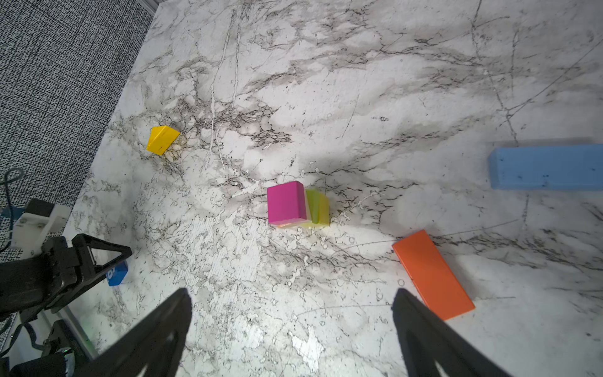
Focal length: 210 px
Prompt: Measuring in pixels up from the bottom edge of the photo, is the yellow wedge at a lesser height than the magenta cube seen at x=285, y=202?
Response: No.

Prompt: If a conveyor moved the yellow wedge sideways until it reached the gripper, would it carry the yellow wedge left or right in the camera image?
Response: Right.

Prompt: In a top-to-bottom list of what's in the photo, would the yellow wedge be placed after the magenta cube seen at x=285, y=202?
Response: No.

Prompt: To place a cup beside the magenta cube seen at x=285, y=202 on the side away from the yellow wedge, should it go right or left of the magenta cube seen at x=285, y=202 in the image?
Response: Right.

